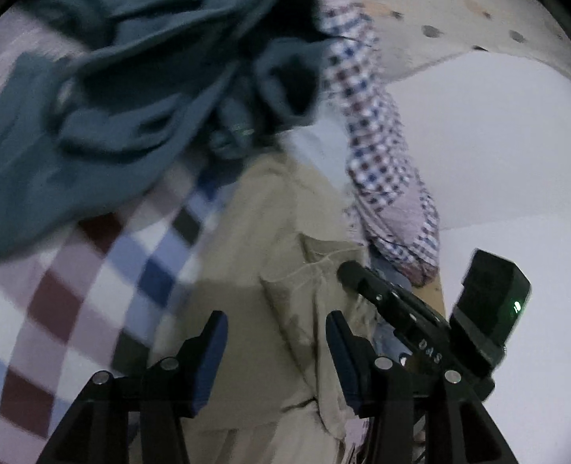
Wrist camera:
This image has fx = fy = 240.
[request] Measure the straight-line distance from the spot at [221, 285] to the spot at [256, 424]. (in cm) Reply in plain English.
[reply] Straight-line distance, the spot at [221, 285] to the spot at [256, 424]: 11.9 cm.
[request] Which is the more distant of the spot at [79, 237] and the spot at [465, 322]? Reply in plain English.
[reply] Looking at the spot at [79, 237] and the spot at [465, 322], the one further back is the spot at [465, 322].
[request] Which is further into the scene, the spot at [221, 285] or the spot at [352, 271]? Reply in plain English.
[reply] Looking at the spot at [221, 285] and the spot at [352, 271], the one further back is the spot at [352, 271].
[request] Give the 3D distance separating the spot at [288, 67] and the spot at [465, 322]. (in cm) Reply in plain English.
[reply] distance from the spot at [288, 67] to the spot at [465, 322] is roughly 24.0 cm
[request] How far is the spot at [276, 355] from where the picture was taken, in cm? Reply in plain English.
[reply] The distance from the camera to the spot at [276, 355] is 18.4 cm.
[request] So how far away from us is the spot at [256, 424] in this picture, in cm? Reply in plain English.
[reply] The distance from the camera to the spot at [256, 424] is 14.7 cm.
